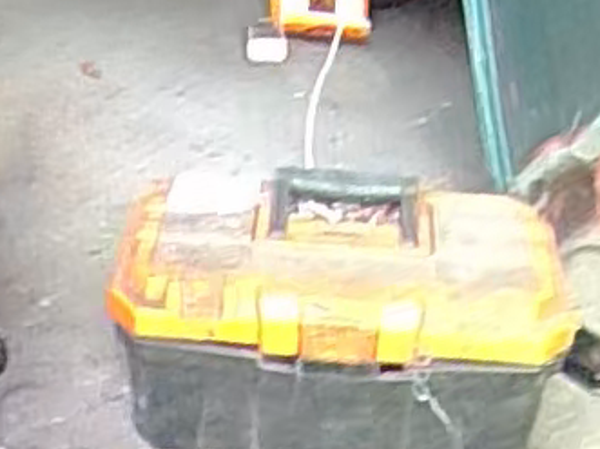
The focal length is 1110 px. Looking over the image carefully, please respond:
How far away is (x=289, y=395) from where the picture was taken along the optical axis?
3.166ft

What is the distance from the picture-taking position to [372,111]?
1634 millimetres

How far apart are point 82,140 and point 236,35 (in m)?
0.75

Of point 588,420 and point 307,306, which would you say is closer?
point 307,306

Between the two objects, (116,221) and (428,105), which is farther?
(428,105)

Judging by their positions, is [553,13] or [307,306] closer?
[307,306]

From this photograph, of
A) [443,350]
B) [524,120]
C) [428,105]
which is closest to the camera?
[443,350]

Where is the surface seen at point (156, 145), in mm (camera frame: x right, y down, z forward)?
(-194, -107, 1498)

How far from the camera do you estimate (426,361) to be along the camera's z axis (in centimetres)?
92.1

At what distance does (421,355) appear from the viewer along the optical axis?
921 mm

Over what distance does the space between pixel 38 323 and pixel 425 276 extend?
17.76 inches

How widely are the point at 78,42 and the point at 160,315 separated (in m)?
0.99

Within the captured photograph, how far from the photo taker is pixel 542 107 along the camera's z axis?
130.8 cm

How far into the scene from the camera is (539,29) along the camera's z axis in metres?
1.28

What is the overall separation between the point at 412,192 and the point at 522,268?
0.405 ft

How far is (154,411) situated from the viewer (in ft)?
3.32

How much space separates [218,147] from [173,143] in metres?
0.06

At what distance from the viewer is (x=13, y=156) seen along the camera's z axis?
1448mm

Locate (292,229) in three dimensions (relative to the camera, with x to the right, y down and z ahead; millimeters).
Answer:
(-7, 4, 1005)

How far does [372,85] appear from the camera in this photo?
1.69 metres

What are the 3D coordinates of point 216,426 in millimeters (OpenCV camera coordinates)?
(-76, 183, 1009)

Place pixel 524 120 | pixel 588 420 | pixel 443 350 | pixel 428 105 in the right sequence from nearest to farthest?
pixel 443 350
pixel 588 420
pixel 524 120
pixel 428 105

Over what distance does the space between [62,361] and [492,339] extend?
46.0 cm
